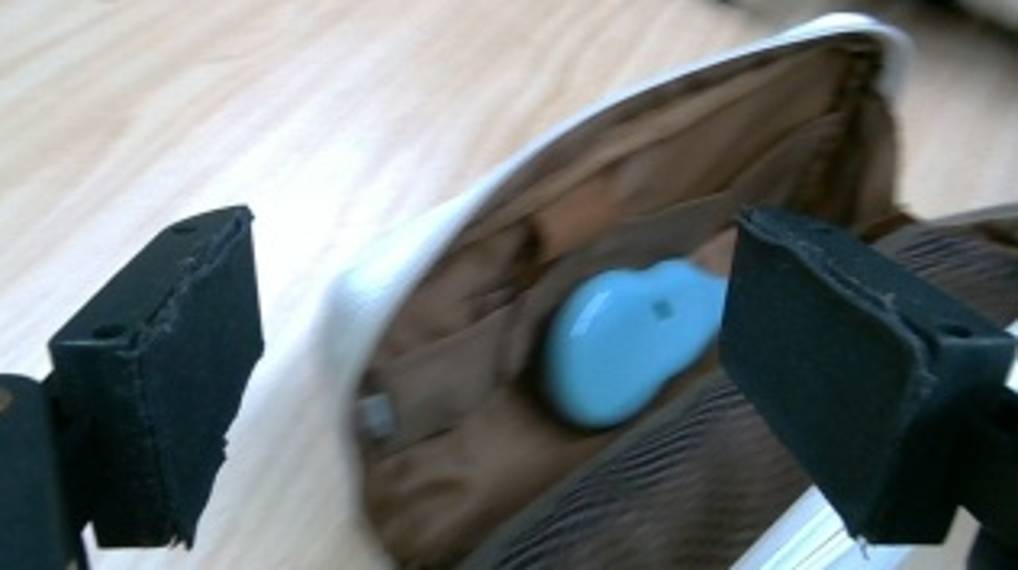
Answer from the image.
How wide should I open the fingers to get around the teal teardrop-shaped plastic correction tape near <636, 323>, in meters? The teal teardrop-shaped plastic correction tape near <636, 323>: about 0.063m.
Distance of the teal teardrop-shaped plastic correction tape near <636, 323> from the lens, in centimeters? Estimated at 21.2cm.
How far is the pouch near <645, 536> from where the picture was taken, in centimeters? 15.3cm or so.
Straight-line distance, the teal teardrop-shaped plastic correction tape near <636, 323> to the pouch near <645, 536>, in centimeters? Roughly 7.4cm in a straight line.
